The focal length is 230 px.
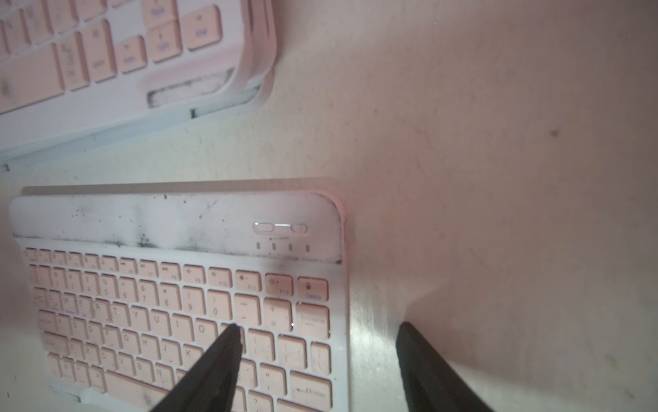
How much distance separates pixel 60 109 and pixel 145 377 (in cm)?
15.7

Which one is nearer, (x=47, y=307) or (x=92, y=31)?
(x=92, y=31)

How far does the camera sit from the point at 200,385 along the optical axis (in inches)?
2.50

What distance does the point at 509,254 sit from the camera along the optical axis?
3.26 inches

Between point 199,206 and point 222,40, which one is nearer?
point 222,40

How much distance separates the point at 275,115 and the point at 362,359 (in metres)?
0.11

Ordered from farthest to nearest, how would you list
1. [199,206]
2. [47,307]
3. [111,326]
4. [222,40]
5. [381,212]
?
[47,307] → [111,326] → [199,206] → [381,212] → [222,40]

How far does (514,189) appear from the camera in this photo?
80mm

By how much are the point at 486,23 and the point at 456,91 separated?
0.02m

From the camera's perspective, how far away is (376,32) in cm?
8.5

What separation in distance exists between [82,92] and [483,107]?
158mm

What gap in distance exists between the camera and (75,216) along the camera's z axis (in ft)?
0.50

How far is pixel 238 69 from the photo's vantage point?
0.244 ft

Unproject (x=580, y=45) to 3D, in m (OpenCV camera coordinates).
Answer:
(0.080, -0.045, 0.070)

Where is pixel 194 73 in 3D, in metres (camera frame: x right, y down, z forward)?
(-0.043, -0.042, 0.079)

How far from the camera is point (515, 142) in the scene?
3.06 inches

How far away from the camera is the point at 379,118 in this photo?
0.09 meters
